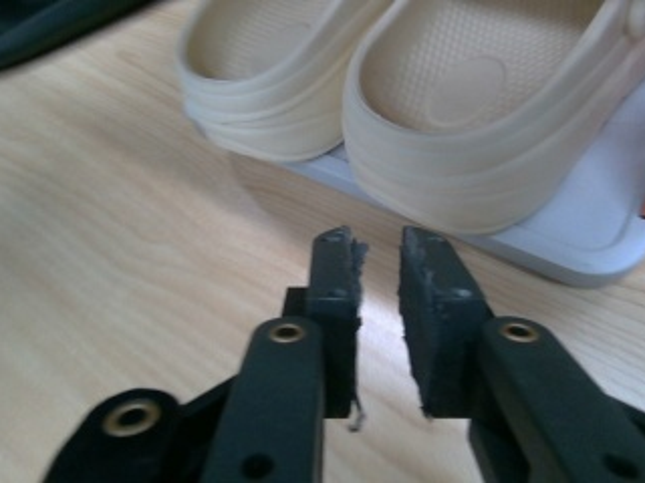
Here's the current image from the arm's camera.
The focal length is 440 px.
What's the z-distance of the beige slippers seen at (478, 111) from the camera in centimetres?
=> about 16.4 centimeters
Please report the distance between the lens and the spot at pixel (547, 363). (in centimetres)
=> about 6.4 centimeters
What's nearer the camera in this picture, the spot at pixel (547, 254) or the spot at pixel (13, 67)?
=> the spot at pixel (547, 254)
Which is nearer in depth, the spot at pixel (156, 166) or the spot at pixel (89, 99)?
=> the spot at pixel (156, 166)
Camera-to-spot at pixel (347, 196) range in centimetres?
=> about 21.0 centimeters
